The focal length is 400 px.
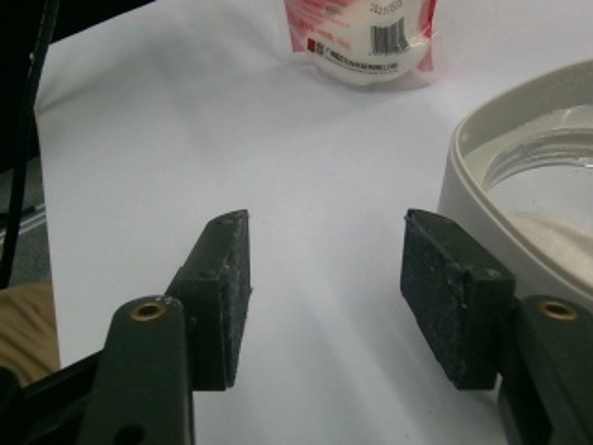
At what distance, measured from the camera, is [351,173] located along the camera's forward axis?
24.8cm

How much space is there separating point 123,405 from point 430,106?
0.265m

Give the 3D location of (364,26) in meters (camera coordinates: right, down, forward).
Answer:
(0.041, -0.120, 0.246)

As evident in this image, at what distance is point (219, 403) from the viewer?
0.599 feet

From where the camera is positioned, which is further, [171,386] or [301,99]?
[301,99]

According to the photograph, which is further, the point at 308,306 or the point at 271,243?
the point at 271,243

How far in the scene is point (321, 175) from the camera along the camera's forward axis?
0.253 metres

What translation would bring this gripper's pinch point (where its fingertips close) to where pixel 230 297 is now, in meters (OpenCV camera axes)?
(-0.022, 0.008, -0.033)

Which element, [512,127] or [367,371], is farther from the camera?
[367,371]

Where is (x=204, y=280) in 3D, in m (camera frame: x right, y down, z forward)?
(-0.016, 0.010, 0.073)

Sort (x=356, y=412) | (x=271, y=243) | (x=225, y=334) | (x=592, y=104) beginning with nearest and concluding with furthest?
(x=225, y=334), (x=592, y=104), (x=356, y=412), (x=271, y=243)

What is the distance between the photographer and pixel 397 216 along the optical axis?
0.223 m

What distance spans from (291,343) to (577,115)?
0.145 metres

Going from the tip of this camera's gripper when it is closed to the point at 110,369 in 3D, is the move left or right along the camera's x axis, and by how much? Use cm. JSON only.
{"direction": "left", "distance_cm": 3.5}

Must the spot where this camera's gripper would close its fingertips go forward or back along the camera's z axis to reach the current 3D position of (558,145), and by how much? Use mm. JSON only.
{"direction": "forward", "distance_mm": 21}

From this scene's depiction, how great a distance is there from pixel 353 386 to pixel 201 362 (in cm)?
11.7

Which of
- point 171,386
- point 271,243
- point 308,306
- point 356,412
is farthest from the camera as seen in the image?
point 271,243

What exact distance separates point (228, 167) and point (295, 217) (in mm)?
67

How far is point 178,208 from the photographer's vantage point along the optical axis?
0.853 feet

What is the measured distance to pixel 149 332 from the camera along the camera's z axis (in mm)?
64

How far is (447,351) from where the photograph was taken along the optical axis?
0.263 ft

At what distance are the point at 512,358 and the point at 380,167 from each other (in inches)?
7.37

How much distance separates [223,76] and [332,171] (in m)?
0.151

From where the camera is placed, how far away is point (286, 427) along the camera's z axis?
171 mm

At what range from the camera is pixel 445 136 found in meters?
0.251

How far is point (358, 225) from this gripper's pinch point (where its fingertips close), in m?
0.115

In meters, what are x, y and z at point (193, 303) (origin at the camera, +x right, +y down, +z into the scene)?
(-0.019, 0.015, 0.073)
